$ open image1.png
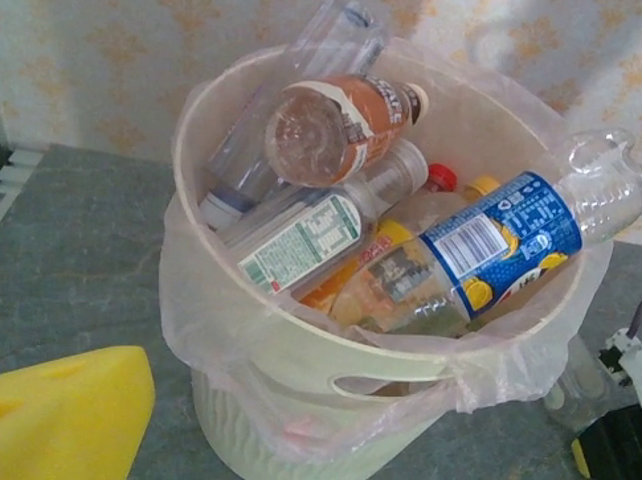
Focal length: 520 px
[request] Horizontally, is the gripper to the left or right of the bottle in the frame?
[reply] left
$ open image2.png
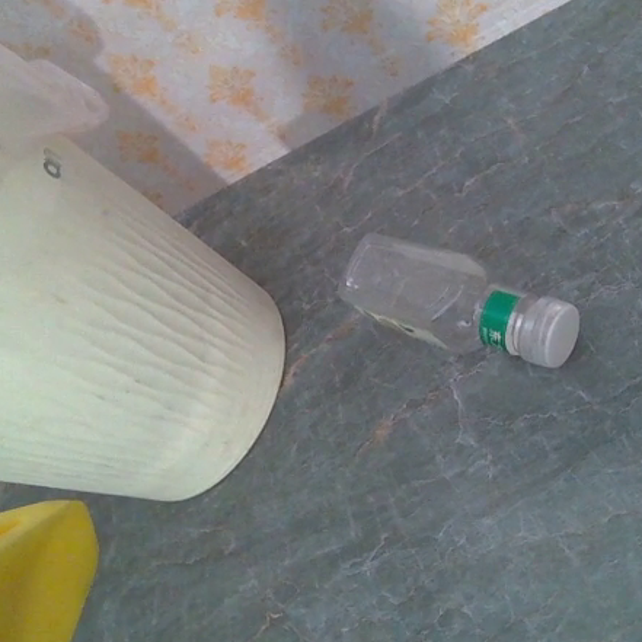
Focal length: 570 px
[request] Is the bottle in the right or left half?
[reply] right
